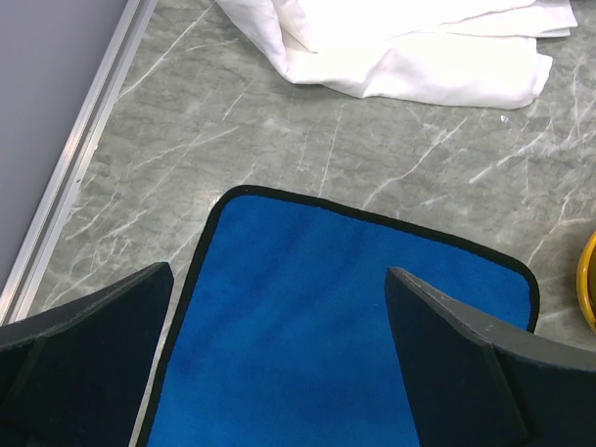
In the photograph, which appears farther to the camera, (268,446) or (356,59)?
(356,59)

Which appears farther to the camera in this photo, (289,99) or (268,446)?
(289,99)

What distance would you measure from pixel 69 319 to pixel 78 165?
27.8cm

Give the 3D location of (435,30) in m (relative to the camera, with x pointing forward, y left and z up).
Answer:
(0.330, -0.118, 0.166)

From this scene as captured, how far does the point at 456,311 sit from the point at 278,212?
0.226 m

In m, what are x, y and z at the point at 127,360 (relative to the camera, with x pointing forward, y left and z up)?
(0.111, 0.050, -0.040)

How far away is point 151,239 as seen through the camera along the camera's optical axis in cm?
31.1

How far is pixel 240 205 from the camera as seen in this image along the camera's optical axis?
0.312 metres

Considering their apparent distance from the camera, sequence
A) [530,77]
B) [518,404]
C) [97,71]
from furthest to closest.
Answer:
[97,71] → [530,77] → [518,404]

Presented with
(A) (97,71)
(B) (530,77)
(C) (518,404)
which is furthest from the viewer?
(A) (97,71)

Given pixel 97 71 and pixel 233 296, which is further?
pixel 97 71

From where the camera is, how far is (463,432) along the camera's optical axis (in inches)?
3.18

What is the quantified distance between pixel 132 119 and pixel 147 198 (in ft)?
0.228

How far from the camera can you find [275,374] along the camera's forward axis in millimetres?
297

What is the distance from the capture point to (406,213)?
323 mm

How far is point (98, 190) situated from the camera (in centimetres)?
31.4

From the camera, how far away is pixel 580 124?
34.0 centimetres

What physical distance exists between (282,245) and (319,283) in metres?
0.042

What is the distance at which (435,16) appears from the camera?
0.329 m

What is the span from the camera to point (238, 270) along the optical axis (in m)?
0.306

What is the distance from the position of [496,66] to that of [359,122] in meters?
0.120

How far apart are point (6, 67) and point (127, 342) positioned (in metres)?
0.270

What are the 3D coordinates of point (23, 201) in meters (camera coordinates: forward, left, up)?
(0.319, 0.233, 0.018)
